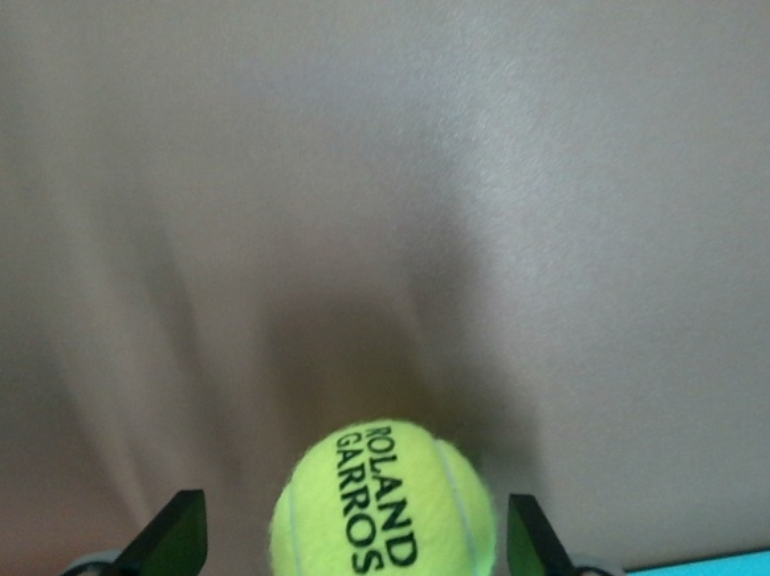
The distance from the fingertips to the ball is 1.5 inches.
